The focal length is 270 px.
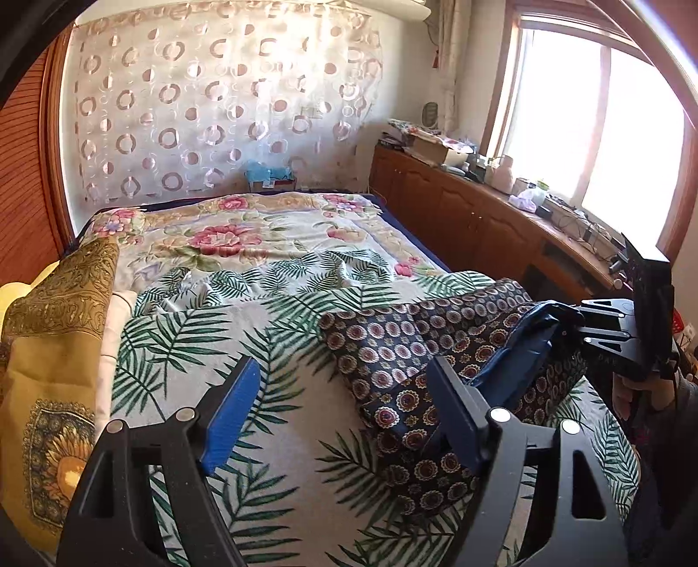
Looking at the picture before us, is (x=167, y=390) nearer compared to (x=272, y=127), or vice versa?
(x=167, y=390)

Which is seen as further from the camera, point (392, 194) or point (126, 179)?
point (392, 194)

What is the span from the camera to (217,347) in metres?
0.224

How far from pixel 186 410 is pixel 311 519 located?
0.420 feet

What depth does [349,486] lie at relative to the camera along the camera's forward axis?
0.153 metres

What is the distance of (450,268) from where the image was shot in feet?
5.153

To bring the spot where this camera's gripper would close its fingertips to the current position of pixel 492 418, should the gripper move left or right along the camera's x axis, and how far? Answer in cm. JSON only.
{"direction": "right", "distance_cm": 4.7}

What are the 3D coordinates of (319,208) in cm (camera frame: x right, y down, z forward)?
(-10.7, -39.3, 120.2)

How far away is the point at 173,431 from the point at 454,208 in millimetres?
1683

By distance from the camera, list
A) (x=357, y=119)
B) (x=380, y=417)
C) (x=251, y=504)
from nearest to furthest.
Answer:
1. (x=251, y=504)
2. (x=380, y=417)
3. (x=357, y=119)

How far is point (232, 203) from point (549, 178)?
186.1cm

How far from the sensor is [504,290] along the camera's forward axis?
12.72 inches

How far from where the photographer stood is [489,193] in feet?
4.166

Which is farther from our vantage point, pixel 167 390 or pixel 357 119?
pixel 357 119

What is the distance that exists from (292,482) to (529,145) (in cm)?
204.5

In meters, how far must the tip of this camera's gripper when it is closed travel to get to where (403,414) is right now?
0.084

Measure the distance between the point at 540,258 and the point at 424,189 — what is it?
2.925ft

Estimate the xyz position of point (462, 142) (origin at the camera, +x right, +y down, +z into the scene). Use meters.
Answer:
(0.846, -1.069, 1.552)

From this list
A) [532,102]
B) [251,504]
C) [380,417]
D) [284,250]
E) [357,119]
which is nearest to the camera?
[251,504]

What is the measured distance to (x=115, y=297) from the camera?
20.4 cm

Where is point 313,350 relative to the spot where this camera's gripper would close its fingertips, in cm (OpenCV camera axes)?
(-2.6, 1.8, 11.4)

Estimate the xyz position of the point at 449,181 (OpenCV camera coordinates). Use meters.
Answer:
(0.656, -0.687, 1.459)

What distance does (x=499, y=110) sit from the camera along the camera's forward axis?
4.275ft

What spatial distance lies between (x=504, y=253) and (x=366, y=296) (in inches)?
49.46

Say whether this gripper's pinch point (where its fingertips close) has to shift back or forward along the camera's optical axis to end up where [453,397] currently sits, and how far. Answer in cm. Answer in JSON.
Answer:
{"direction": "back", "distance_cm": 4.6}

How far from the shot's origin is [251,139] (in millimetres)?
1554

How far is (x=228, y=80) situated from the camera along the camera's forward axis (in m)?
1.208
